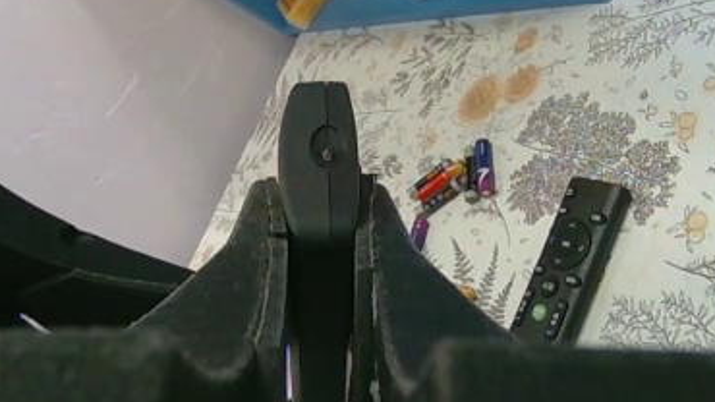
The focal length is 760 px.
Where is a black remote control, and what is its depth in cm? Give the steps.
Location: (594, 207)
Edges: (543, 251), (602, 275)
Size in pixels = √((602 − 543)² + (275 − 251)²) = 64 px
Physical size ≈ 3.4 cm
Distance from the camera = focal length × physical size / size in pixels = 760 × 3.4 / 64 = 40.4 cm
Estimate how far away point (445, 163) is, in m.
0.548
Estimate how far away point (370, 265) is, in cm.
10.2
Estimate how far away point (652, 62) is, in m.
0.445
